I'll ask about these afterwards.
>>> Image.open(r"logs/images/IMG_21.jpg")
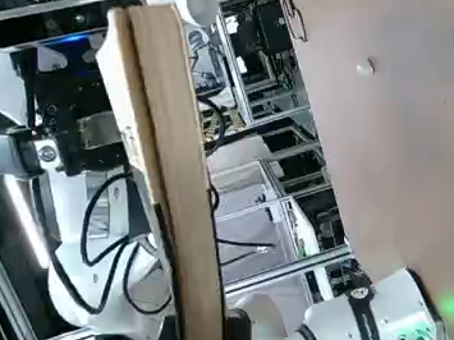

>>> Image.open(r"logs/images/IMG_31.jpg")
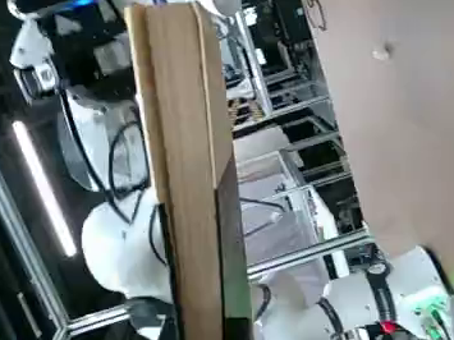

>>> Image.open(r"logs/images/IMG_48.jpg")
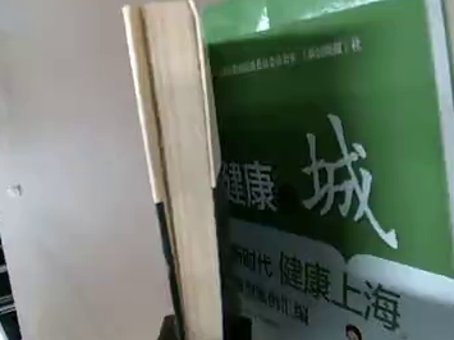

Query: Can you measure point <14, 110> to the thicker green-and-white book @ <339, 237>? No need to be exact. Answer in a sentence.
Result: Point <14, 110> and the thicker green-and-white book @ <339, 237> are 106 cm apart.
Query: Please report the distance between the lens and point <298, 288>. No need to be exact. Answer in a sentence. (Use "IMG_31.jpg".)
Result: The z-distance from the camera to point <298, 288> is 113 cm.
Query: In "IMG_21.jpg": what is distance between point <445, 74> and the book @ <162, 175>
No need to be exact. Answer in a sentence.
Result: Point <445, 74> and the book @ <162, 175> sit about 59 cm from each other.
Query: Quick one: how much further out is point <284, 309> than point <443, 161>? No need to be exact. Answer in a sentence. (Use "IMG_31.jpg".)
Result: Depth-wise, point <284, 309> exceeds point <443, 161> by 22 cm.
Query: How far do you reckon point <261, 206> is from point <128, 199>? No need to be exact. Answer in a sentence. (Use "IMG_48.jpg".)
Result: The distance separating point <261, 206> and point <128, 199> is roughly 33 cm.
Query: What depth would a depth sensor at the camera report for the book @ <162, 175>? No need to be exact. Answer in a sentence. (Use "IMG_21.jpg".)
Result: The estimated depth of the book @ <162, 175> from the camera is 12 cm.
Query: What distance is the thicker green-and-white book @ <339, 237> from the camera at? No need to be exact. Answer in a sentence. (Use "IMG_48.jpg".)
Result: In camera coordinates, the thicker green-and-white book @ <339, 237> has a depth of 20 cm.
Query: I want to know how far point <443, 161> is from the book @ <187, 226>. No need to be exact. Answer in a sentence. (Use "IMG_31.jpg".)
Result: The vector from point <443, 161> to the book @ <187, 226> has a length of 80 cm.
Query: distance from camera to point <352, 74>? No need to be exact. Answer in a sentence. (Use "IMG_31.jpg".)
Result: The distance between the lens and point <352, 74> is 126 cm.
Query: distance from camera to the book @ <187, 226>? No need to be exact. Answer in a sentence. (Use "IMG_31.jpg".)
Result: Looking through the camera, the book @ <187, 226> is about 13 cm away.
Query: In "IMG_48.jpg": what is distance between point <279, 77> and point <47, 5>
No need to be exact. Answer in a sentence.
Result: The estimated distance from point <47, 5> to point <279, 77> is 59 cm.
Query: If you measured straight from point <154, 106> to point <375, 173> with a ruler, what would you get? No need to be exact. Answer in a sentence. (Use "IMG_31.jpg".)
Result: Between point <154, 106> and point <375, 173>, the distance is 132 cm.
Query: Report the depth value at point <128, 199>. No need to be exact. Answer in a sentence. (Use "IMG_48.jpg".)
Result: The photo places point <128, 199> at a depth of 55 cm.
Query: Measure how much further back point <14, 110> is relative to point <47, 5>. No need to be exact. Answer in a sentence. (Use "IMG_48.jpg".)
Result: Depth-wise, point <14, 110> exceeds point <47, 5> by 41 cm.
